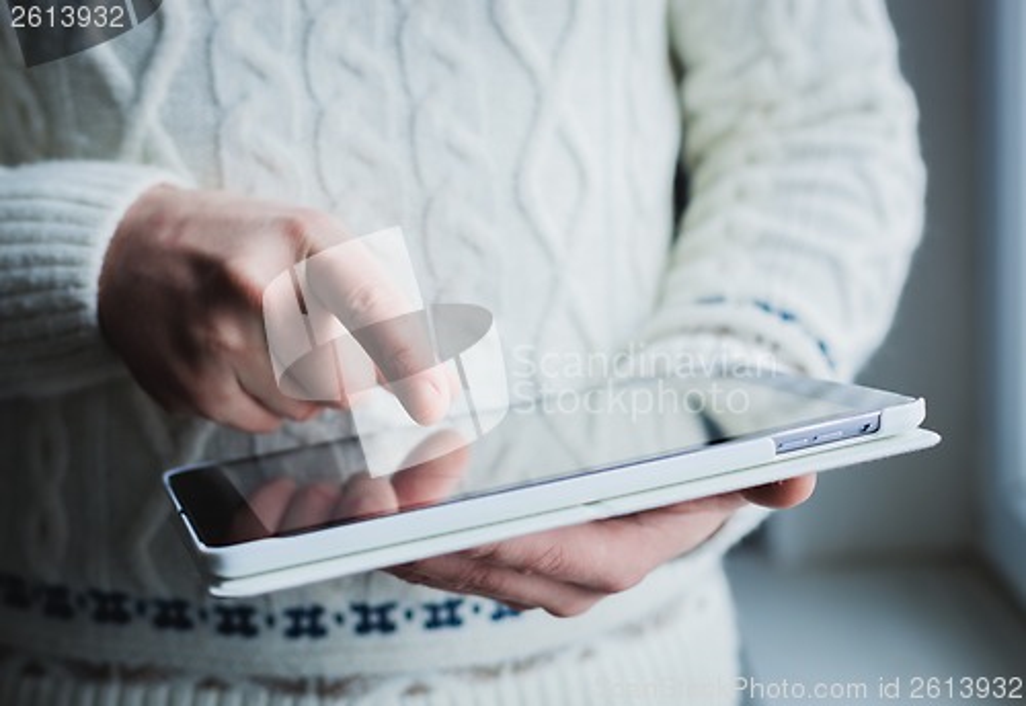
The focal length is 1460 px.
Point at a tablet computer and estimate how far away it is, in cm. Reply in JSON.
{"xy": [522, 475], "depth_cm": 46.6}
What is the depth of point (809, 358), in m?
0.560
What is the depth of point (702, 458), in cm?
43.9
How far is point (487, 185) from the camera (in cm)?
57.4
